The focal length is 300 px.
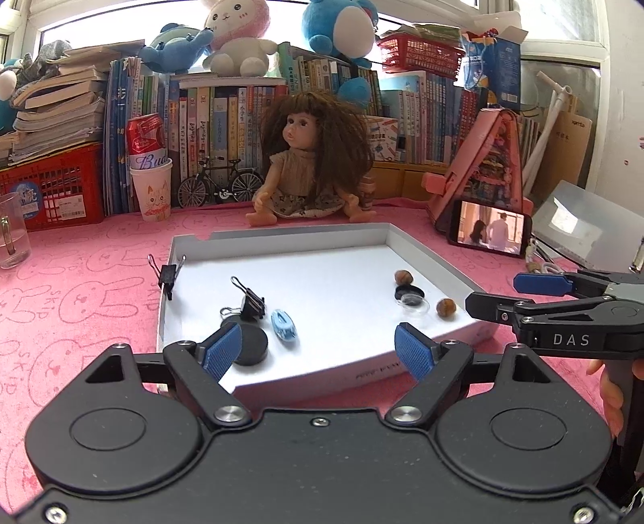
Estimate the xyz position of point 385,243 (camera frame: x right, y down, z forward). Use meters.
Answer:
(0.098, -0.017, 0.446)

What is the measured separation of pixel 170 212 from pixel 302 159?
26.1cm

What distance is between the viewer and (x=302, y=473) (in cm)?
4.3

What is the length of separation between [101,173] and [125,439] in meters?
0.580

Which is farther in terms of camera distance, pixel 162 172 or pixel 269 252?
pixel 162 172

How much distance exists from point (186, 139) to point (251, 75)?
0.583ft

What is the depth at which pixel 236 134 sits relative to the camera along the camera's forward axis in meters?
0.549

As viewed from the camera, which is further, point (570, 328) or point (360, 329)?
point (360, 329)

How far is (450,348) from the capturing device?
0.094 m

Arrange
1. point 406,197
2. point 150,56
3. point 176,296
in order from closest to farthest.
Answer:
point 176,296 < point 150,56 < point 406,197

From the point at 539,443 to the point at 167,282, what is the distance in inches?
10.82

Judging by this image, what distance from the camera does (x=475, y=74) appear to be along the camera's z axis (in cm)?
65.2

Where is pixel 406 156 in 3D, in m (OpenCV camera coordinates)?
(0.198, -0.224, 0.647)

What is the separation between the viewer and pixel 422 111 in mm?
619

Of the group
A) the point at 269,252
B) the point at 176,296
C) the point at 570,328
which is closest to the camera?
the point at 570,328

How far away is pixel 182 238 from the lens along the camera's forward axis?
33.5cm

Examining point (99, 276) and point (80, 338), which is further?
point (99, 276)

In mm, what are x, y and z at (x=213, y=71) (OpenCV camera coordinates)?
(-215, -367, 497)

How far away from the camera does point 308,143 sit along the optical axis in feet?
1.562

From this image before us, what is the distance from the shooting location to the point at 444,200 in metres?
0.504

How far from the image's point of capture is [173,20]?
50.4cm

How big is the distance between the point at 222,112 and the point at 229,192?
162mm

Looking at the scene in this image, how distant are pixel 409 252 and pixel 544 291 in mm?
205
